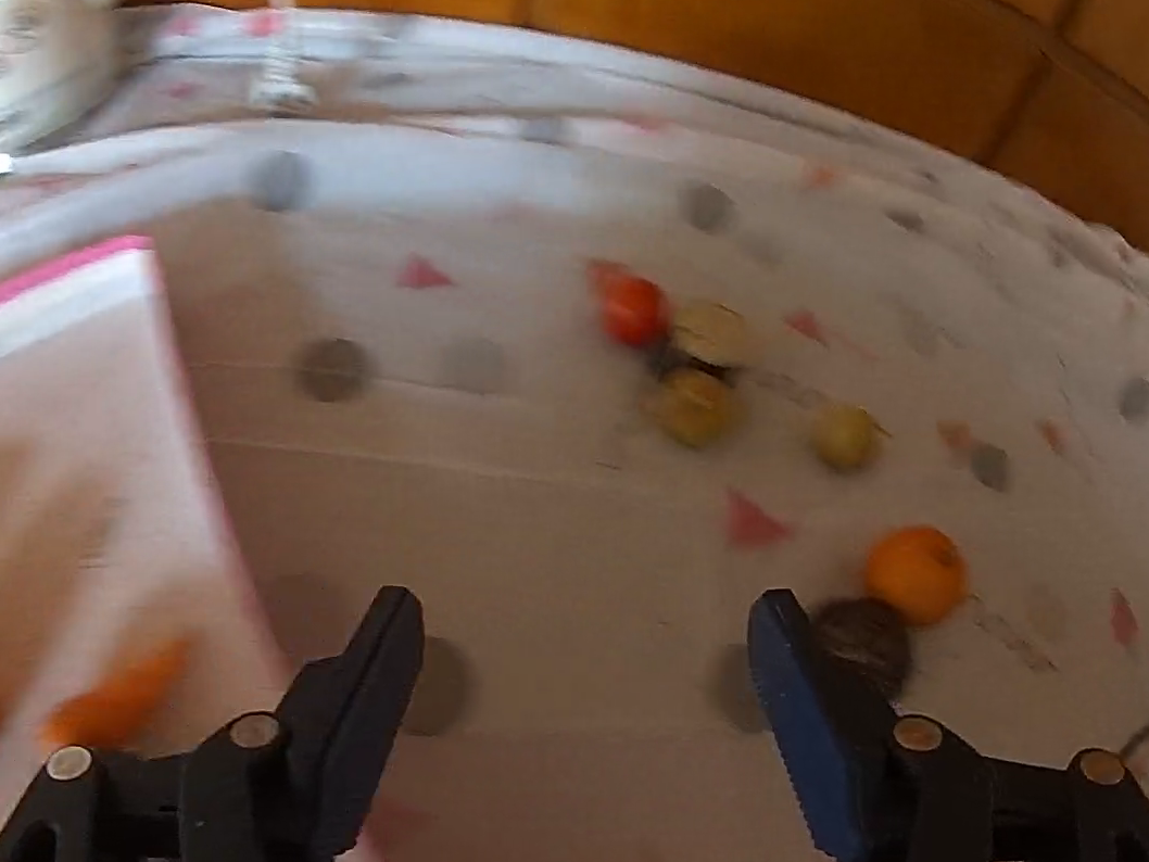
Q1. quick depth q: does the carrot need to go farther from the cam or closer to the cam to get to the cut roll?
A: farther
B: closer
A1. A

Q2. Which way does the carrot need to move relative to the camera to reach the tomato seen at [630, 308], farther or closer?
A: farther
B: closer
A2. A

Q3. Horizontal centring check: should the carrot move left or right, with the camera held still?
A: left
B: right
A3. B

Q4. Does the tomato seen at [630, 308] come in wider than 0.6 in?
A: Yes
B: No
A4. A

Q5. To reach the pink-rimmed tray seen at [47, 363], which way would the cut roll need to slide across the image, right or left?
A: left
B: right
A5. A

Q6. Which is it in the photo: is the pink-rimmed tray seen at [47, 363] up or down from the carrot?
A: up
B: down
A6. A

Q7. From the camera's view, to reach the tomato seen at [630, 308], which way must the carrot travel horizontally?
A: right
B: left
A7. A

